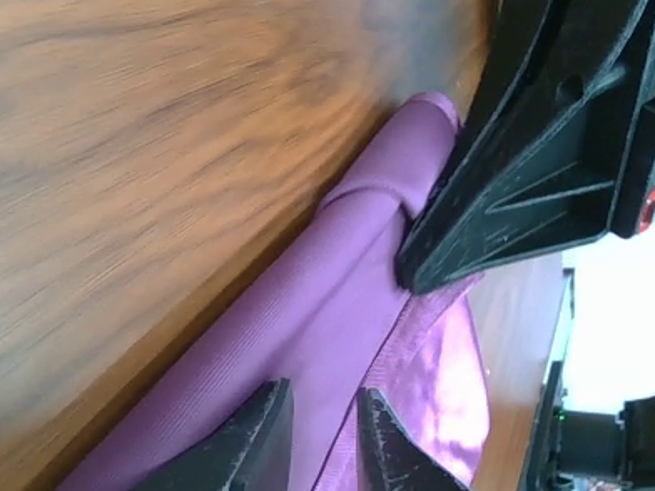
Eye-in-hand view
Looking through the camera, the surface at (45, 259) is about 97 millimeters away.
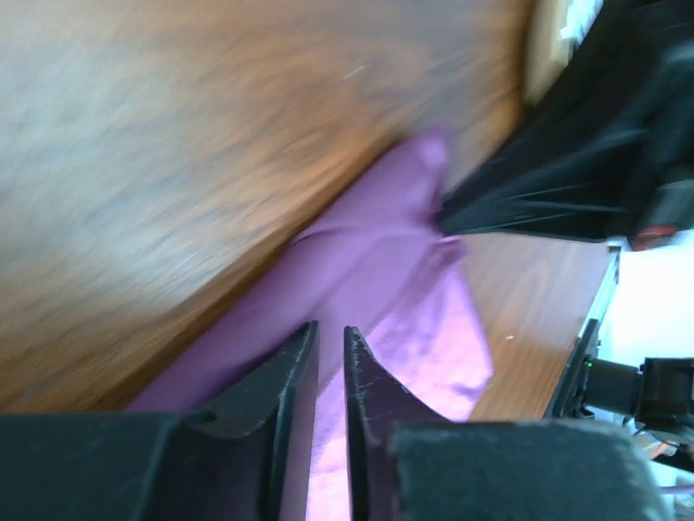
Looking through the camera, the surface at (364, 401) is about 82 millimeters away.
